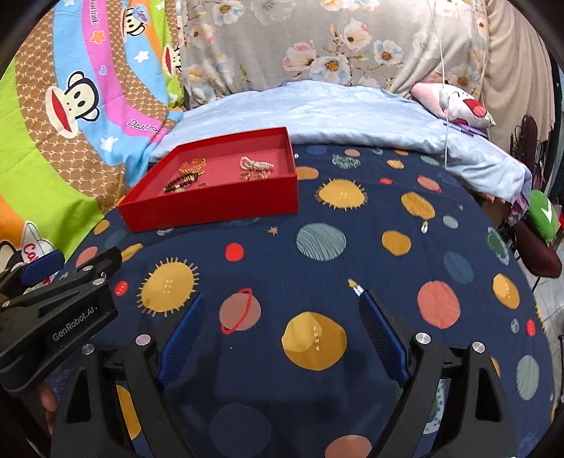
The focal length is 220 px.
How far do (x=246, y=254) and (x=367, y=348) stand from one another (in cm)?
14.0

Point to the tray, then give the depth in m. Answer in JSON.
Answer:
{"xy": [212, 207], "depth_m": 0.240}

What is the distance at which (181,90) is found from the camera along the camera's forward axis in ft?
2.622

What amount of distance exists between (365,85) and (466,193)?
1.001 meters

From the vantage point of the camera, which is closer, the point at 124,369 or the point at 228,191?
the point at 124,369

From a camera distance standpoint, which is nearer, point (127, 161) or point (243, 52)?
point (127, 161)

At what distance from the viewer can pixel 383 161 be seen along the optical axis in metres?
0.366

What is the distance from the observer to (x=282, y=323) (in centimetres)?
15.8

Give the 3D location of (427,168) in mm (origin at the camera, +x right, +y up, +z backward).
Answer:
(287, 137, -350)

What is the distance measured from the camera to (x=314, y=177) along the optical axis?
12.61 inches

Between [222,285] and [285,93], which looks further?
[285,93]

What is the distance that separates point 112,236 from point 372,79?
129.1 centimetres

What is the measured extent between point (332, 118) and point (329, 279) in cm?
48.1

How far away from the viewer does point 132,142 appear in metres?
0.430

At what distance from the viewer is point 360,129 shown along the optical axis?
1.363 feet

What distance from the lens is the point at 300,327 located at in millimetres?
154

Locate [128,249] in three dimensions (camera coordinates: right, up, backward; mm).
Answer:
(-206, -16, -237)

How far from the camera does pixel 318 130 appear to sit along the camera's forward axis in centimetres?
41.4
